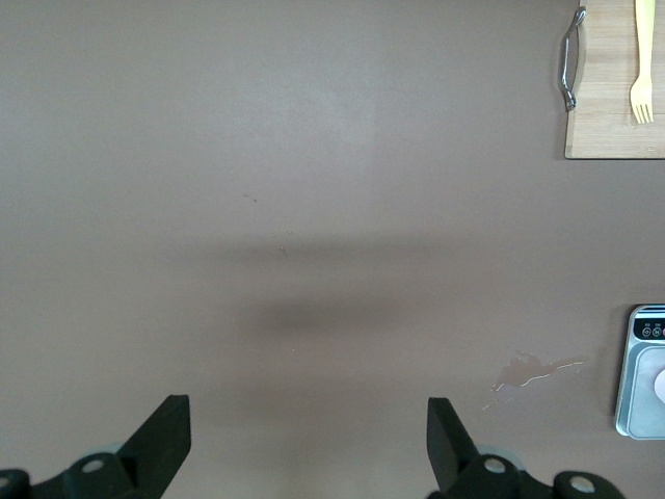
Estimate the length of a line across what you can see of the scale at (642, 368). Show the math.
Real size ≈ 19.6 cm
Edges: (640, 306), (640, 439)
Apparent size = 439 - 306 = 133 px
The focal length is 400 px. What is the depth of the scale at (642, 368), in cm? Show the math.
Distance from the camera = focal length · real size / apparent size = 400 · 19.6 / 133 = 58.9 cm
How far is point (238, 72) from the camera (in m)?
0.493
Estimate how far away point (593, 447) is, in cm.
61.8
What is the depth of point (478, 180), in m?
0.528
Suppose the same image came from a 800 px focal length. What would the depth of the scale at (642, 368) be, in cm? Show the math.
Distance from the camera = focal length · real size / apparent size = 800 · 19.6 / 133 = 117.9 cm
